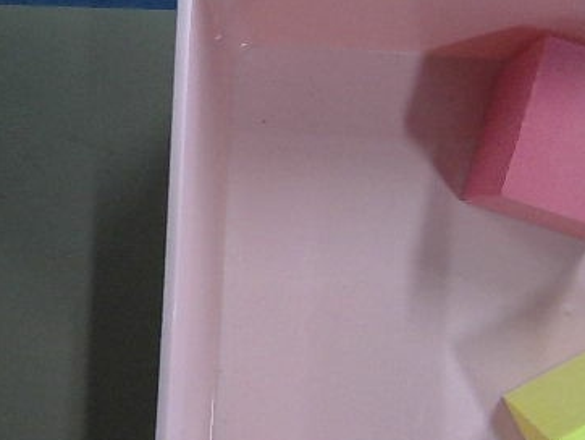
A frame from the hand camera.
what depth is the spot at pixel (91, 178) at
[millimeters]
329
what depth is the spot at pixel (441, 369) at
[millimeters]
332
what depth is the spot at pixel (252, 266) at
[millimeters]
329
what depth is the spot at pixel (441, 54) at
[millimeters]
329
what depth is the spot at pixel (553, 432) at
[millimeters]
281
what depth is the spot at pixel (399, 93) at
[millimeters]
329
